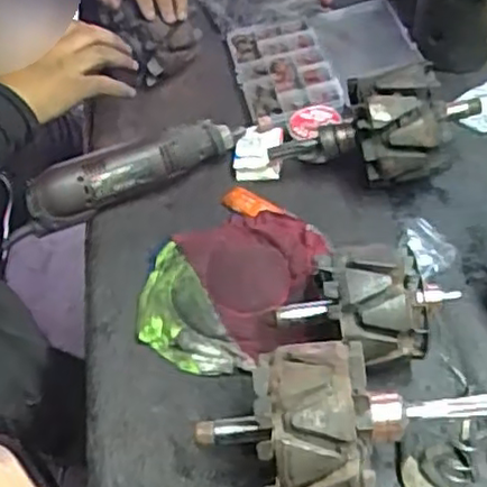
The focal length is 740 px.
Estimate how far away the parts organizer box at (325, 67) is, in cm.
83.1
